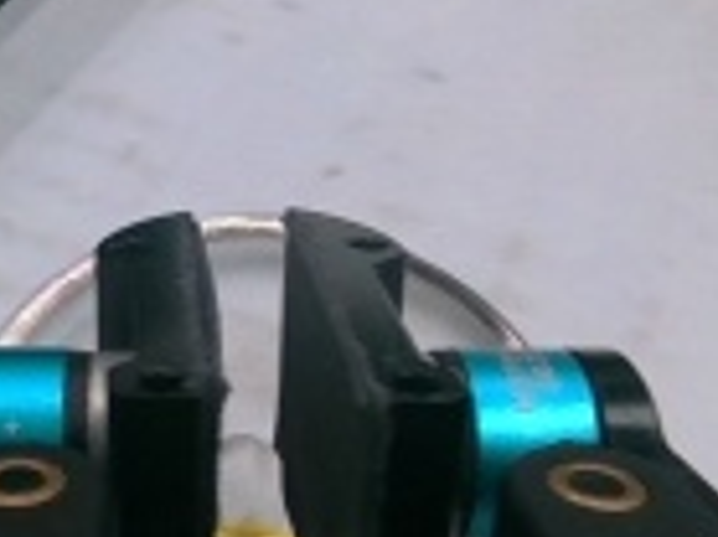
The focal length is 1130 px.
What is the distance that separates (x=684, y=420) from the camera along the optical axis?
179mm

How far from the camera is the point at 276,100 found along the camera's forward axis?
8.26 inches

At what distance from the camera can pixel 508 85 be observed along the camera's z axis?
0.22m

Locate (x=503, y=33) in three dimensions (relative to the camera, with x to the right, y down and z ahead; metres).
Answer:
(0.026, -0.046, 0.229)

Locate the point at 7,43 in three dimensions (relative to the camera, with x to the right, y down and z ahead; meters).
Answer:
(-0.068, -0.044, 0.210)

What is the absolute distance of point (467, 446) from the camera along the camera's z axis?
0.08 meters

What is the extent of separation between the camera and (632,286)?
0.636 ft

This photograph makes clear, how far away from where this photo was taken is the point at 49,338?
17.1 cm

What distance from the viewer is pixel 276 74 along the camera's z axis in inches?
8.42

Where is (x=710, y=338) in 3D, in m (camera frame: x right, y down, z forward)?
(0.053, 0.011, 0.189)

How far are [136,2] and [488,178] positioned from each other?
0.256 ft

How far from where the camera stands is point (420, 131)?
0.687 feet

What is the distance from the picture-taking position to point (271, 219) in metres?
0.19

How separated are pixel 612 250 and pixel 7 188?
0.337 ft
